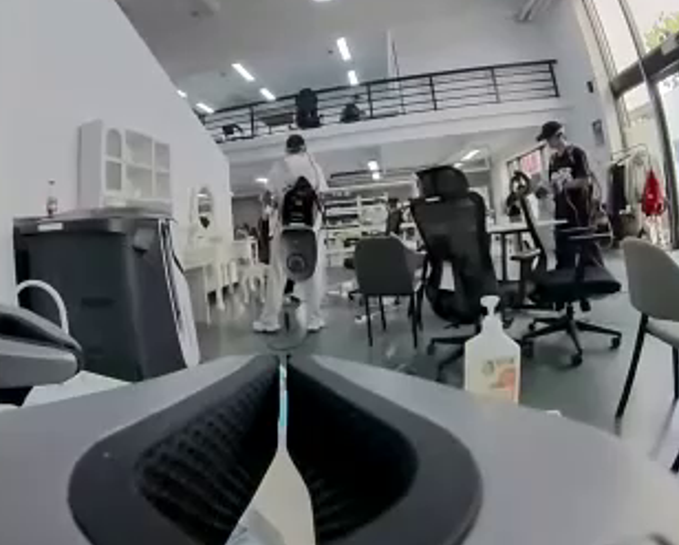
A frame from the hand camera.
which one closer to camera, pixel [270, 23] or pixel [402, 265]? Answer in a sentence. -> Pixel [402, 265] is closer.
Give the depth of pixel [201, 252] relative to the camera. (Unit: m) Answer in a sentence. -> Its depth is about 3.46 m.
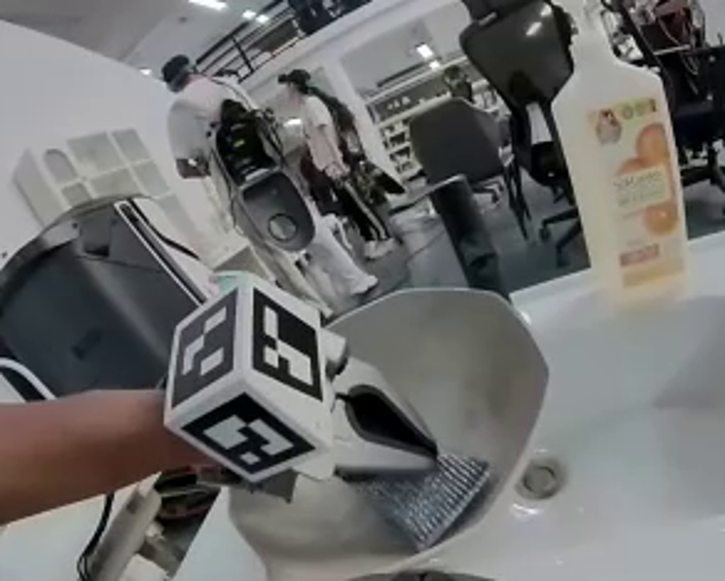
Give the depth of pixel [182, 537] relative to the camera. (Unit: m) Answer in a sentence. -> Its depth is about 1.18 m.
